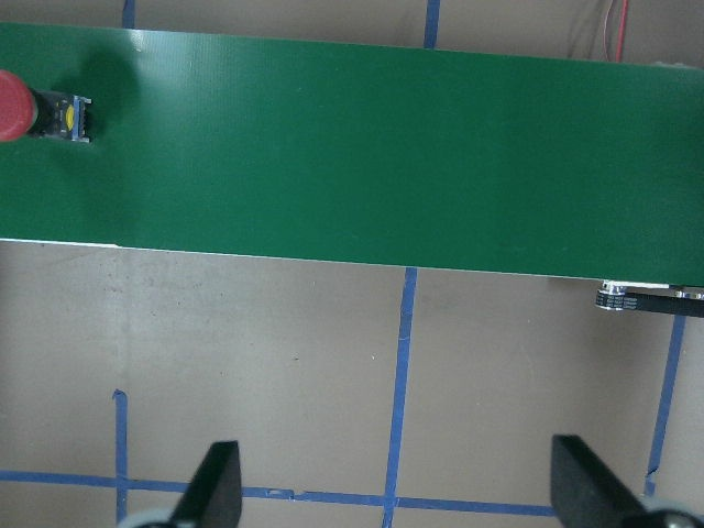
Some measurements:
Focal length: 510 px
What distance is there between the spot at (609, 406) and the spot at (436, 200)? Use centimeters.
26.0cm.

What distance is there between the spot at (686, 468) and the spot at (15, 56)? Use centimeters.
63.0cm.

What distance is there between the spot at (387, 288) and the spot at (325, 18)? Use centimeters.
22.2cm.

Compute the depth of the spot at (387, 288) in camera coordinates. Use centimeters.
43.2cm.

Where along the depth axis is the spot at (325, 18), counting from the camera? Use centimeters.
39.8cm.

Camera-to-spot at (686, 468) range? Use centimeters.
45.9cm.

Which one's nearer, the spot at (152, 439) or the spot at (436, 200)?
The spot at (436, 200).

how far away is the spot at (15, 56) from the camera in this shot
Use centimeters.
33.7cm.

